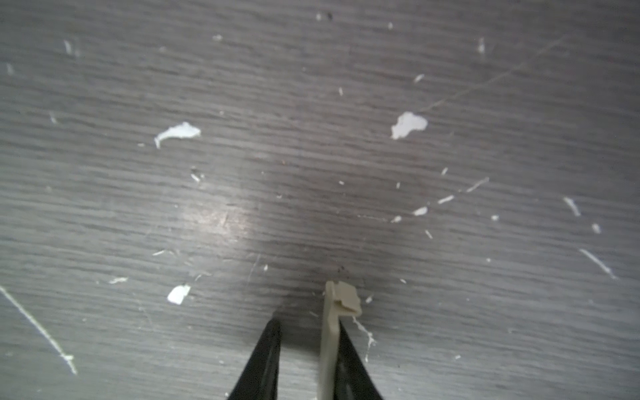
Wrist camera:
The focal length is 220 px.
the depth at point (72, 38)?
Answer: 7 centimeters
What is the distance between the camera and point (301, 228)?
Answer: 8 centimeters
Next: point (60, 107) or point (412, 329), which is closer to the camera?
Answer: point (60, 107)
From where this photo was taken, how far away is point (267, 247)?
Answer: 9 centimeters
